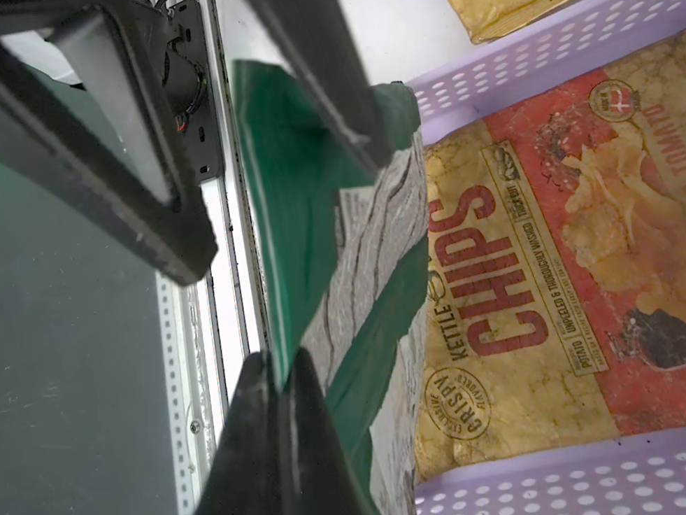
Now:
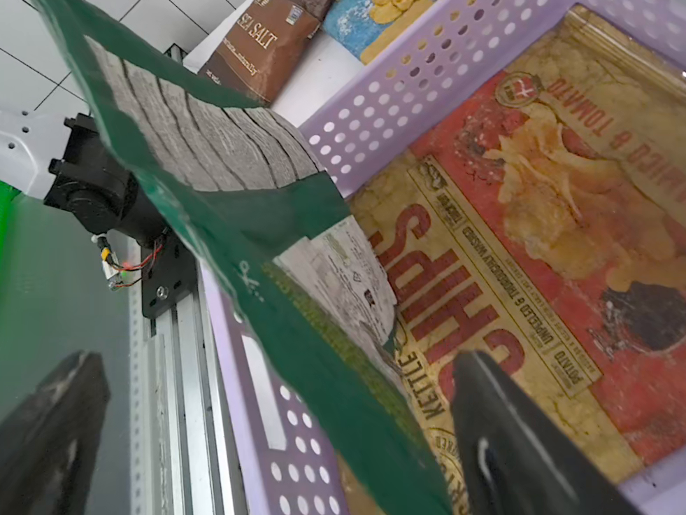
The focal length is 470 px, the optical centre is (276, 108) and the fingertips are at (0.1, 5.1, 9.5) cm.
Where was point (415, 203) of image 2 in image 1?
[483, 185]
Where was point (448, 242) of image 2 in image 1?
[506, 230]
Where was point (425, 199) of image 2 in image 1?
[494, 185]
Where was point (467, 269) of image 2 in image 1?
[517, 257]
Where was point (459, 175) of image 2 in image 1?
[533, 173]
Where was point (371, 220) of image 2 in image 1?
[435, 187]
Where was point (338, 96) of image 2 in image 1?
[442, 71]
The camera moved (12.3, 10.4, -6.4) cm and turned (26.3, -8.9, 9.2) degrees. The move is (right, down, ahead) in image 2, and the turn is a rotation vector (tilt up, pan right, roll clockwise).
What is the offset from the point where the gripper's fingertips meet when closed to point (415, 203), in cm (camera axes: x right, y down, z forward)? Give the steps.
In image 1: (483, 185)
Lens distortion: small
With the camera's turn undone = (483, 185) rotated by (-26.3, 8.9, -9.2) degrees = (667, 410)
Shift in x = 667 - 415 = 252 px
Pixels from centre = 667 - 276 = 391 px
Depth = (focal length * move right - pixels from centre * move ahead) / shift = (470 * 12.3 - 391 * (-6.4)) / 252 = (5781 - (-2502.4)) / 252 = 8283.4 / 252 = 32.9 cm
Right of the camera ≈ 9.8 cm
Down from the camera ≈ 6.2 cm
Offset = (right, down, depth) - fingertips = (9.8, 6.2, 32.9) - (0.1, 5.1, 9.5) = (9.7, 1.1, 23.4) cm
Between the fingers? no
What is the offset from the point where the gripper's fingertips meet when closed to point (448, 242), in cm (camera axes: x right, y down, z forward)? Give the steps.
In image 1: (506, 230)
Lens distortion: small
With the camera's turn undone = (506, 230) rotated by (-26.3, 8.9, -9.2) degrees = (733, 480)
Shift in x = 733 - 448 = 285 px
Pixels from centre = 733 - 276 = 457 px
Depth = (focal length * move right - pixels from centre * move ahead) / shift = (470 * 12.3 - 457 * (-6.4)) / 285 = (5781 - (-2924.8)) / 285 = 8705.8 / 285 = 30.5 cm
Right of the camera ≈ 11.2 cm
Down from the camera ≈ 8.1 cm
Offset = (right, down, depth) - fingertips = (11.2, 8.1, 30.5) - (0.1, 5.1, 9.5) = (11.1, 3.0, 21.0) cm
Between the fingers? no
